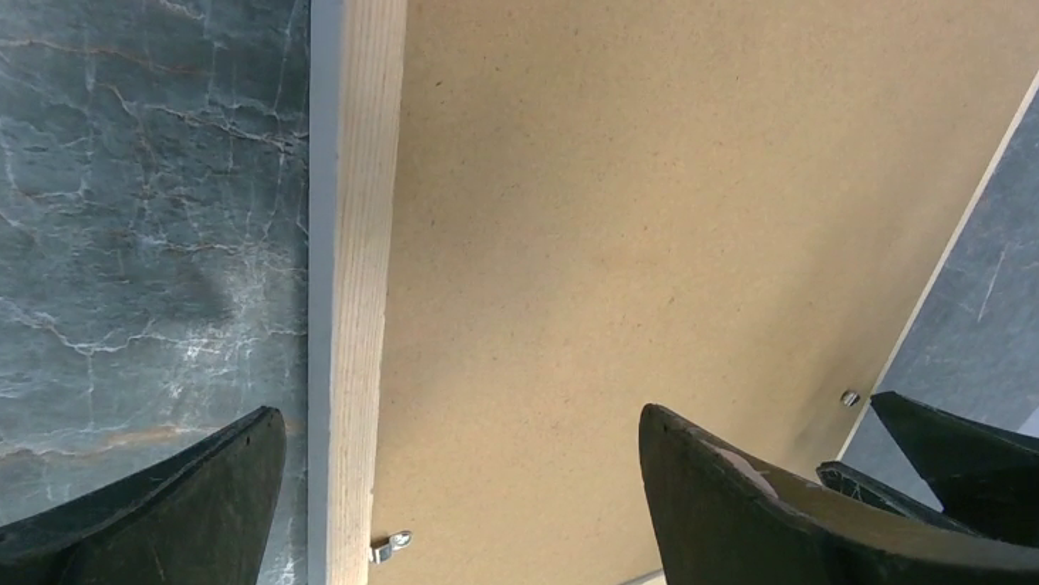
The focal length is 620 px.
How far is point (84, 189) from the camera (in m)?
0.13
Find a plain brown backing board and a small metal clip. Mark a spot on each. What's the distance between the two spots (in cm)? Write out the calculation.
Plain brown backing board: at (693, 166), depth ≈ 20.9 cm
Small metal clip: at (396, 543), depth ≈ 22.9 cm
Gap in the image plane ≈ 17.0 cm
Depth gap = 22.9 − 20.9 = 2.0 cm
Straight-line distance = √(gap in the image plane² + depth gap²) = √(17.0² + 2.0²) = 17.1 cm
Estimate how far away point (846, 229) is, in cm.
27.2
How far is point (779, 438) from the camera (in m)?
0.34
